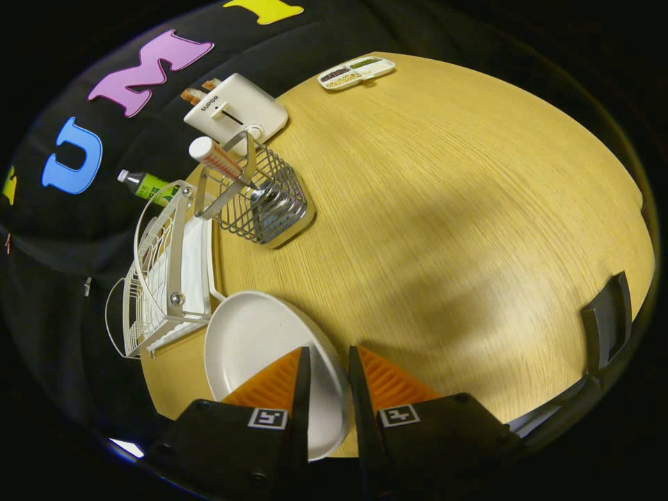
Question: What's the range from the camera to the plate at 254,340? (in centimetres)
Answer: 18.7 centimetres

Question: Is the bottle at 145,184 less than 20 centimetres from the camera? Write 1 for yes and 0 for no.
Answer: 0

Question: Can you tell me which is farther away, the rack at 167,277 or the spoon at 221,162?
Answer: The rack

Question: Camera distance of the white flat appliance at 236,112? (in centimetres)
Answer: 26.3 centimetres

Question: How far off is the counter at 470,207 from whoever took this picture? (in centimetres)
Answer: 14.1 centimetres

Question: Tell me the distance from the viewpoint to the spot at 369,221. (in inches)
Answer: 7.2 inches

